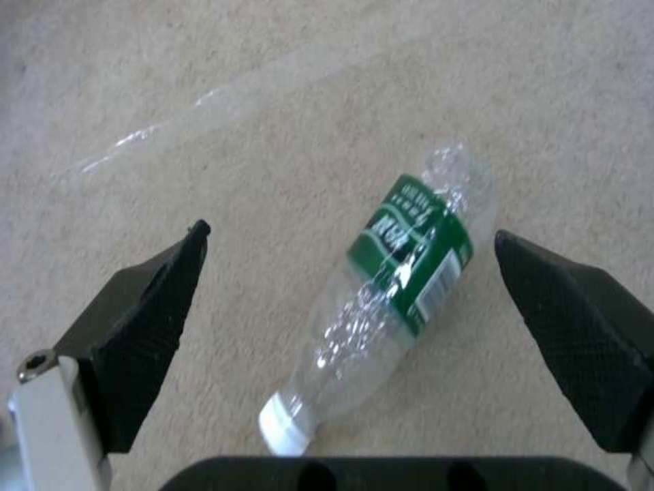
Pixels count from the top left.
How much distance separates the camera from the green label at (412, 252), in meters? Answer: 0.184 m
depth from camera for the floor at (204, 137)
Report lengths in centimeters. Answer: 33.3 cm
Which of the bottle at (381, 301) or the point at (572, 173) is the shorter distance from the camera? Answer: the bottle at (381, 301)
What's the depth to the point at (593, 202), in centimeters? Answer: 21.6 cm
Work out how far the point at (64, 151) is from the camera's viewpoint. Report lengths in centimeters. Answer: 37.6 cm
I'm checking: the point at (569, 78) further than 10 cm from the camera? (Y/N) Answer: Y
